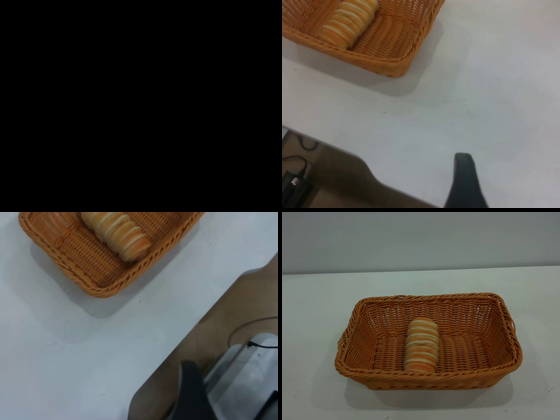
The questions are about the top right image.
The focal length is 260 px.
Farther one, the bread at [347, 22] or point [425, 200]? the bread at [347, 22]
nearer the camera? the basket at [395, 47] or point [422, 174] point [422, 174]
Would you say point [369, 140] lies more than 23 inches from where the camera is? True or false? false
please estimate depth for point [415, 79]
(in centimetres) approx. 50.8 centimetres
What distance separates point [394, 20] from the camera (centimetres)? approx. 54.9 centimetres
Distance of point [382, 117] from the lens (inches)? approx. 18.6 inches
